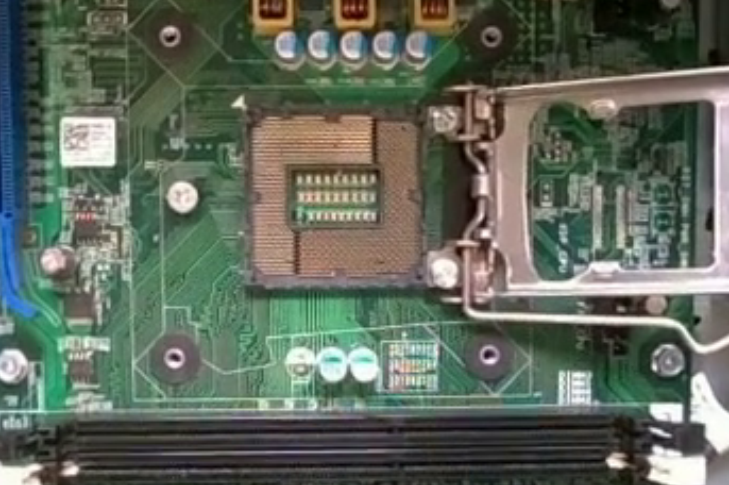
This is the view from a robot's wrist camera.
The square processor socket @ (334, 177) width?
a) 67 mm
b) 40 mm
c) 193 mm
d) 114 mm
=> b
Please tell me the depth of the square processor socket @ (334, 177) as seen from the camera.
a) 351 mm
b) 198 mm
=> b
